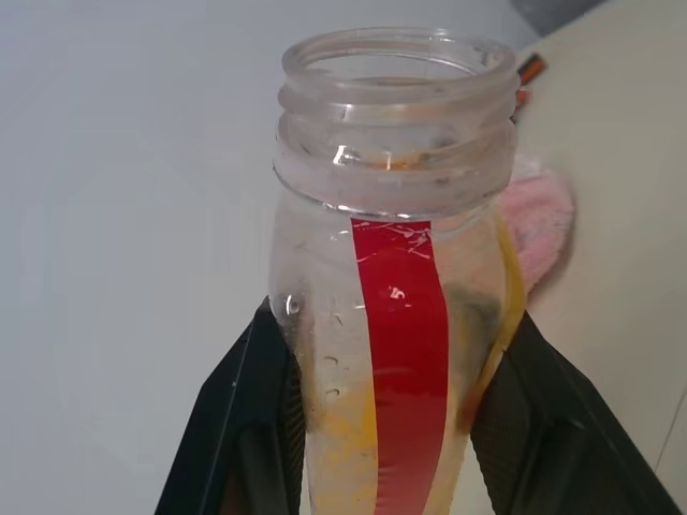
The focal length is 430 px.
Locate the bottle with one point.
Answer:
[391,279]

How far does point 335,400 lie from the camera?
0.229ft

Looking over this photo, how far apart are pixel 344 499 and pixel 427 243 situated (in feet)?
0.185

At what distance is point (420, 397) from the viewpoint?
6.6 cm

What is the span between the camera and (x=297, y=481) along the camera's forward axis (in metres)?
0.076

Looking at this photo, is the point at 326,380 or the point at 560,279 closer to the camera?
the point at 326,380

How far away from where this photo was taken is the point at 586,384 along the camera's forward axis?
0.065 metres

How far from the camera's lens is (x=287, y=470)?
0.223 ft

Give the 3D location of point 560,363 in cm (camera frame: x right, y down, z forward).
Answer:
(3.4, 1.6, 6.6)

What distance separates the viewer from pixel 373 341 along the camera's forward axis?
63 millimetres

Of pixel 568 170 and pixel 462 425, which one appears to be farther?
pixel 568 170

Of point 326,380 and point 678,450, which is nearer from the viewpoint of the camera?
point 326,380

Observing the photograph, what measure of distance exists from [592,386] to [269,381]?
5.0cm

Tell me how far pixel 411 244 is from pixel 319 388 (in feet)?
0.094

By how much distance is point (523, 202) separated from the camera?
35.8 cm

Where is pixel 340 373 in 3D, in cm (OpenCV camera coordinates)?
(0.0, 1.8, 6.7)

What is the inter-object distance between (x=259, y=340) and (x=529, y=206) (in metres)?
0.335

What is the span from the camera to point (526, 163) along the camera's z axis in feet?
1.175
